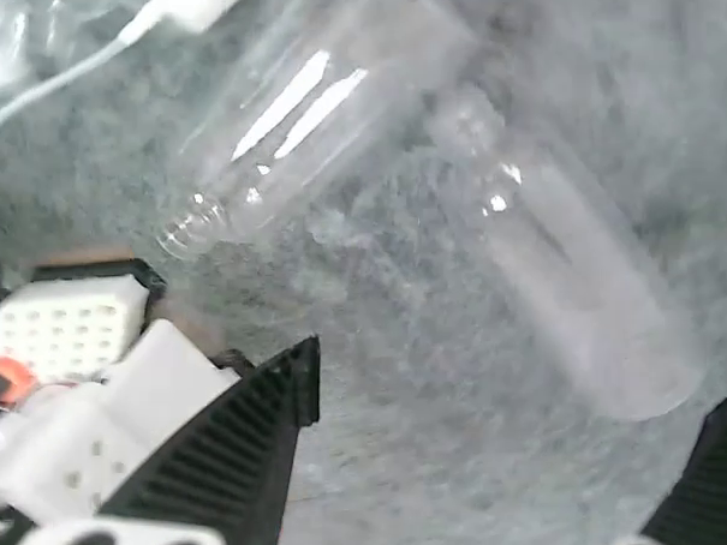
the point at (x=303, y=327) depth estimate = 22.4 cm
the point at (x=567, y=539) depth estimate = 26.5 cm
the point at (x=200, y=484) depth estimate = 8.9 cm
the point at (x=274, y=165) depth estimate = 19.4 cm
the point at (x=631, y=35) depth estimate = 16.3 cm
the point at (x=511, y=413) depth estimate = 23.1 cm
